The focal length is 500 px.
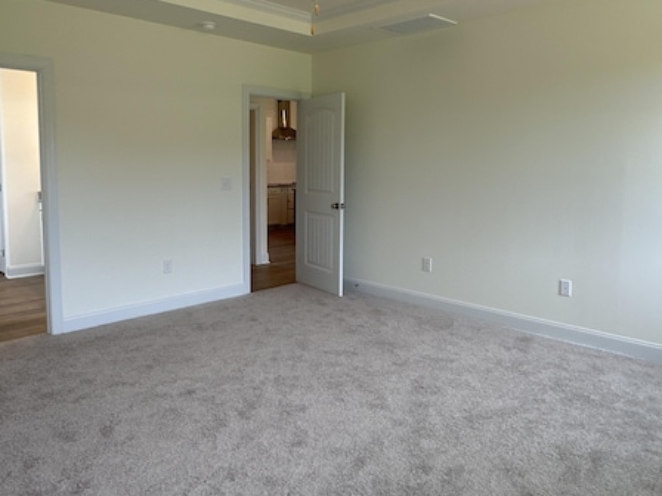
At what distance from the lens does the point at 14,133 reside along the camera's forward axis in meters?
5.60

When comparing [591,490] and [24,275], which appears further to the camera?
[24,275]

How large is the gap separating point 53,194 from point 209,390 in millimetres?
2049

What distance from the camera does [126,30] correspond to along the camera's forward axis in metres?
3.99

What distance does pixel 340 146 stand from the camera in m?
5.07

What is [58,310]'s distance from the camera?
393 cm

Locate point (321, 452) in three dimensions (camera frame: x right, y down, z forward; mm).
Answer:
(-54, 964, 2491)

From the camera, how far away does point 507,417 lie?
2.89m

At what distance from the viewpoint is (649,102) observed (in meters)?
3.52

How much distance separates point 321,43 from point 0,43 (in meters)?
2.88

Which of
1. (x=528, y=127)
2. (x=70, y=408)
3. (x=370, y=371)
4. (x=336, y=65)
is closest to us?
(x=70, y=408)

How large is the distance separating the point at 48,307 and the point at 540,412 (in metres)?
3.54

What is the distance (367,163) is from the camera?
5216mm

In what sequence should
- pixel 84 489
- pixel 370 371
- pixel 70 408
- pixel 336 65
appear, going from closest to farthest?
pixel 84 489
pixel 70 408
pixel 370 371
pixel 336 65

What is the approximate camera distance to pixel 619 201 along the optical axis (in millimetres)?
3725

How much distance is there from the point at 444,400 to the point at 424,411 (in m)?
0.19

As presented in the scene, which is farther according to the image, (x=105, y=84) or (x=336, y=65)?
(x=336, y=65)

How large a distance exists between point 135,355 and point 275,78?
10.4 ft

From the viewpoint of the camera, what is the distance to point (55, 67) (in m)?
3.65

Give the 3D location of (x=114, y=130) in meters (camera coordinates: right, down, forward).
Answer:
(-1.82, -0.99, 4.06)

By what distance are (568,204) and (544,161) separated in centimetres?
37

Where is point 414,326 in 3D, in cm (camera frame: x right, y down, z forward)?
(68, 64, 433)

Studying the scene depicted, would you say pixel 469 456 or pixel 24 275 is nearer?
pixel 469 456
